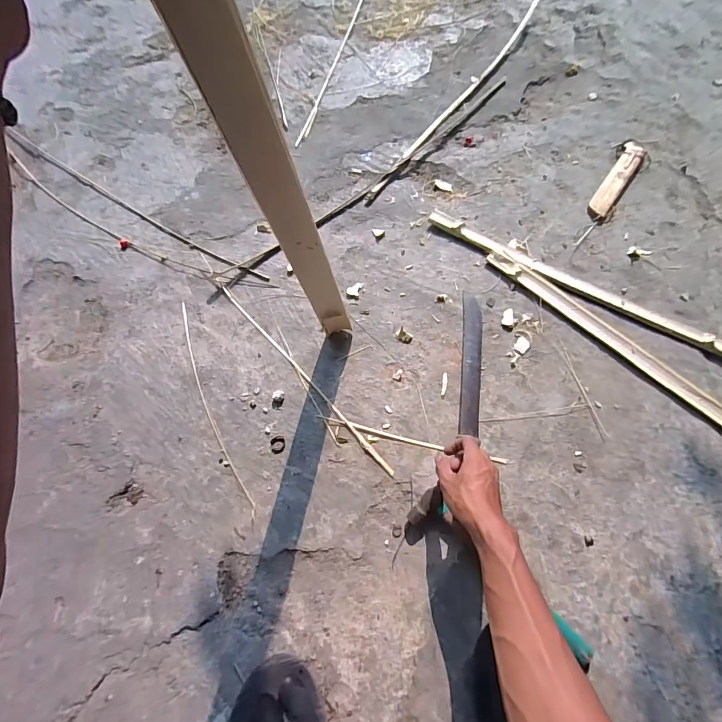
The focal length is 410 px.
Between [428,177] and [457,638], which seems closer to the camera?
[457,638]

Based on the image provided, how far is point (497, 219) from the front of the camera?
0.882 meters

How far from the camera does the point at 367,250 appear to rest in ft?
2.769

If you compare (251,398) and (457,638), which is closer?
(457,638)

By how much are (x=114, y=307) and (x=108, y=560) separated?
0.444m

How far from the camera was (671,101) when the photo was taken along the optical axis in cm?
107.8

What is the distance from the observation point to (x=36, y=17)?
4.019 feet

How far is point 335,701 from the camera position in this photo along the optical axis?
52.5 cm

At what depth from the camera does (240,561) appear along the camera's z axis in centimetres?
59.0

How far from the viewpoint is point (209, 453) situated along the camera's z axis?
652 millimetres

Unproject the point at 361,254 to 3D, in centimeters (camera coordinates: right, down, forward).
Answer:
(0.1, -21.9, 83.7)

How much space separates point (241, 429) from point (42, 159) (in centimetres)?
85.2

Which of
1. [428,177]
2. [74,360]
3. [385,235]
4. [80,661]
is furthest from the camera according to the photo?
[428,177]

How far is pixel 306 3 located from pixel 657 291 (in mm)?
1363

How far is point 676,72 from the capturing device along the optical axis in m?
1.156

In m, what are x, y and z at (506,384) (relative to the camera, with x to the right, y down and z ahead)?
(0.255, 0.041, 0.712)

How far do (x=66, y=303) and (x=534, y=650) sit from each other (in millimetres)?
908

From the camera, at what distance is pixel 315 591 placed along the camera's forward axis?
584 mm

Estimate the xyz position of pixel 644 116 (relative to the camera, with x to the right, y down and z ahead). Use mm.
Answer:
(736, -637, 1057)

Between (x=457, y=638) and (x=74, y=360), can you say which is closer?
(x=457, y=638)

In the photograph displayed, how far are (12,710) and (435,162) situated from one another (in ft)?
3.902

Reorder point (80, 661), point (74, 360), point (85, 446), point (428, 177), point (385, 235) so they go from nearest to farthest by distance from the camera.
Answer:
point (80, 661)
point (85, 446)
point (74, 360)
point (385, 235)
point (428, 177)

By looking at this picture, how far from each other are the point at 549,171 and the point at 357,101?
522 mm
